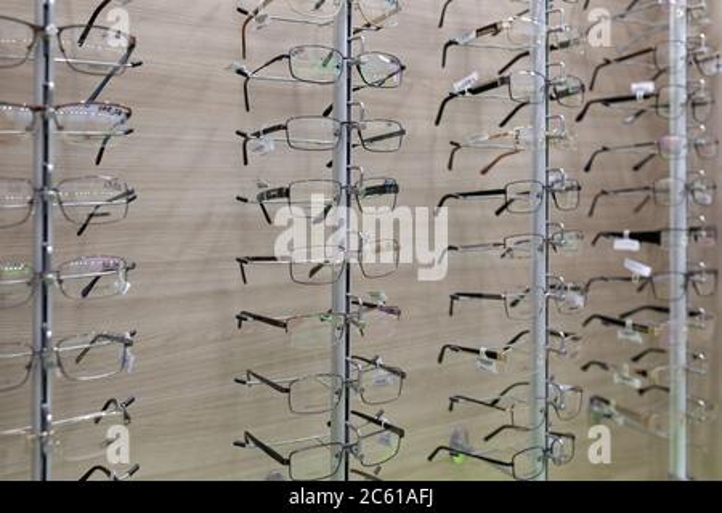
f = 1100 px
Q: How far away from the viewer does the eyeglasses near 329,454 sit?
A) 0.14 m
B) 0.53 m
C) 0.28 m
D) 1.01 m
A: D) 1.01 m
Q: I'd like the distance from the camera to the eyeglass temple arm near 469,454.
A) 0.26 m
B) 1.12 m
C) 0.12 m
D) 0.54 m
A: B) 1.12 m
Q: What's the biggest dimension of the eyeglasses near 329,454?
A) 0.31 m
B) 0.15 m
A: B) 0.15 m
